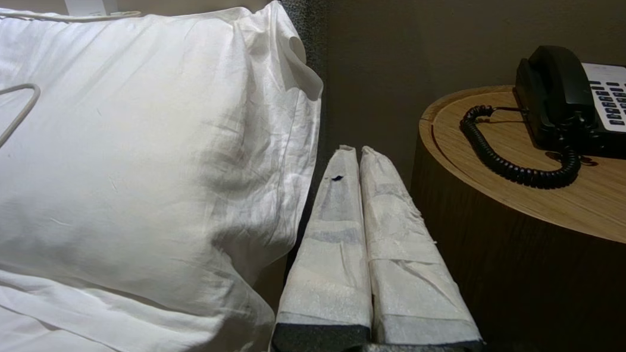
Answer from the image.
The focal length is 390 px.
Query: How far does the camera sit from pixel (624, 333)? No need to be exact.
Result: From the lens, pixel (624, 333) is about 360 mm away.
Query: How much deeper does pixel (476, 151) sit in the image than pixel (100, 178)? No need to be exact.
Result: The depth gap between pixel (100, 178) and the farther pixel (476, 151) is 150 mm.
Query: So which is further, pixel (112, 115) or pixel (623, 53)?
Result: Of pixel (112, 115) and pixel (623, 53), the camera is farther from pixel (623, 53).
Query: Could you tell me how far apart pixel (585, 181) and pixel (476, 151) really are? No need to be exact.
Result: From pixel (585, 181) to pixel (476, 151) it is 114 mm.
